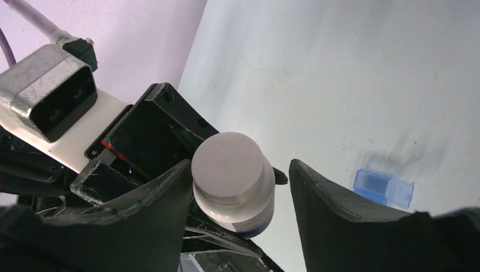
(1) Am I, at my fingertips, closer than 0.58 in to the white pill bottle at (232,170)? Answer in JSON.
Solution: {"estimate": false}
